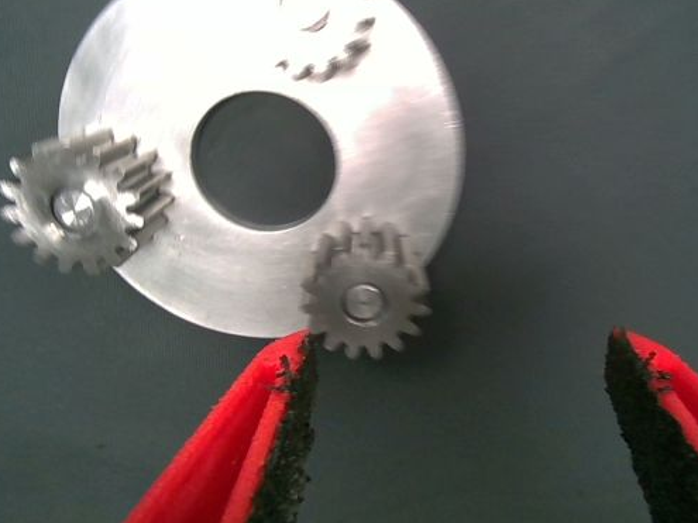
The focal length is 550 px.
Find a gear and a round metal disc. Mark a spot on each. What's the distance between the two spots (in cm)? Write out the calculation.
Gear: pixel (89, 202), depth ≈ 15.5 cm
Round metal disc: pixel (182, 41), depth ≈ 16.8 cm
Offset in the image plane ≈ 5.5 cm
Depth offset = 16.8 - 15.5 = 1.3 cm
Distance = √(offset in the image plane² + depth offset²) = √(5.5² + 1.3²) = 5.7 cm
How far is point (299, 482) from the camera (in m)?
0.078
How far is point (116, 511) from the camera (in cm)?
22.4
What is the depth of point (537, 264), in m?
0.204
